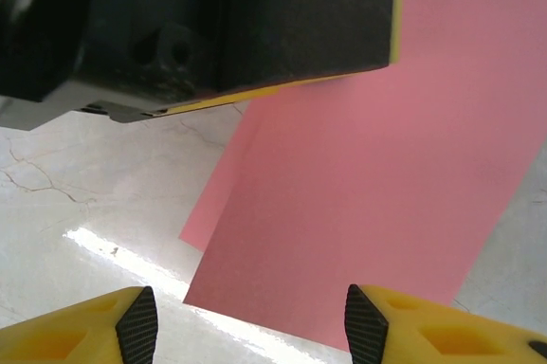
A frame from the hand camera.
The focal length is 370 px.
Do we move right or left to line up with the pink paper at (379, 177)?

Pretty sure it's right.

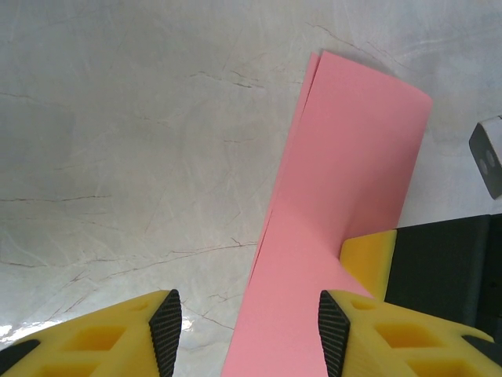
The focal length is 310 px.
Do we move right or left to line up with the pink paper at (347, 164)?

Pretty sure it's right.

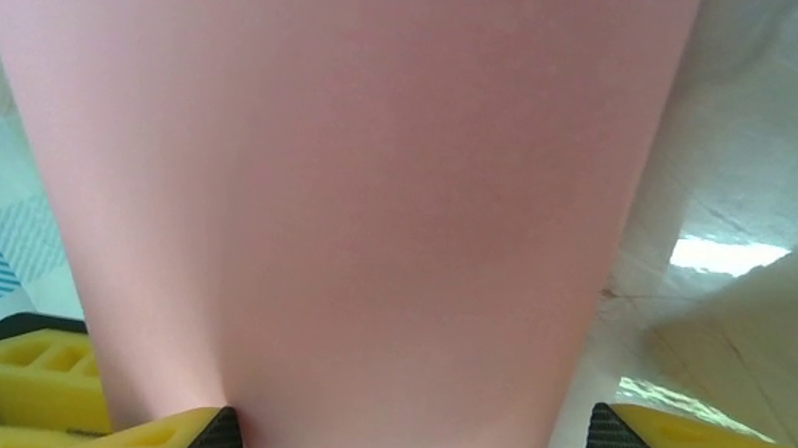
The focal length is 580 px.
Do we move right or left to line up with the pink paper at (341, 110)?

Pretty sure it's left.

